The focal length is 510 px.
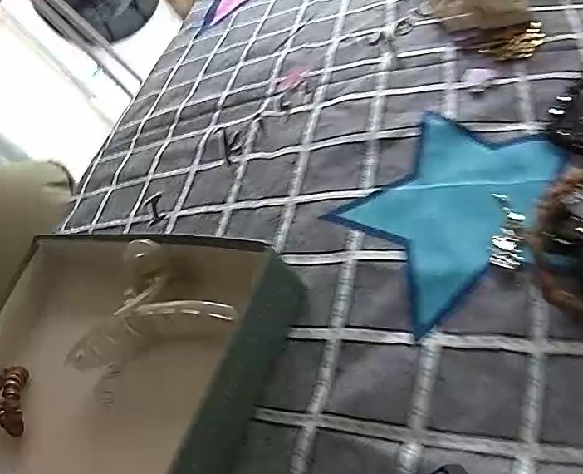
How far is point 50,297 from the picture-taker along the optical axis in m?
0.33

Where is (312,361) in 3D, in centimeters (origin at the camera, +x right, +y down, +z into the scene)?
(1.0, 5.2, 21.3)

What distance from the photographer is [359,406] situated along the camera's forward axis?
0.19 metres

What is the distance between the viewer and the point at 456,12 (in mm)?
294

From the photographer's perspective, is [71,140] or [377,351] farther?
[71,140]

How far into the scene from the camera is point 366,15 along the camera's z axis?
1.210 ft

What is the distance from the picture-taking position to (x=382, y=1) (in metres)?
0.37

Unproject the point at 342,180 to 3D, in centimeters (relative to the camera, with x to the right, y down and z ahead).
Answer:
(2.7, -3.0, 27.1)

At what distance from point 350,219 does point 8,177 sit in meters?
0.58

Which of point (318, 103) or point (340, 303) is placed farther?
point (318, 103)

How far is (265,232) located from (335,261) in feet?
0.16

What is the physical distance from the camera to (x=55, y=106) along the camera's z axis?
1.14 metres

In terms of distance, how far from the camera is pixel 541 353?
0.17 metres

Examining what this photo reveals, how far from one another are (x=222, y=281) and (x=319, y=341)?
5.6 centimetres

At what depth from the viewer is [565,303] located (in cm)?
16.9

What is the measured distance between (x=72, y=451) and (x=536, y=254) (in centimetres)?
24.0

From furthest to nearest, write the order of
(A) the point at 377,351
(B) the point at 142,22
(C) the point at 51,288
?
(B) the point at 142,22
(C) the point at 51,288
(A) the point at 377,351

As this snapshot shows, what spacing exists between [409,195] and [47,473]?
0.24m

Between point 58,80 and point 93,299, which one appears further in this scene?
point 58,80

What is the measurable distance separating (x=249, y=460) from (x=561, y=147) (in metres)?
0.20

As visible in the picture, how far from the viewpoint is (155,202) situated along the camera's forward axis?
341mm

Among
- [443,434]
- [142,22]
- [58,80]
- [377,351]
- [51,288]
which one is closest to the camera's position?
[443,434]

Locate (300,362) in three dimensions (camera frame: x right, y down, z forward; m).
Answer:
(0.004, 0.053, 0.216)
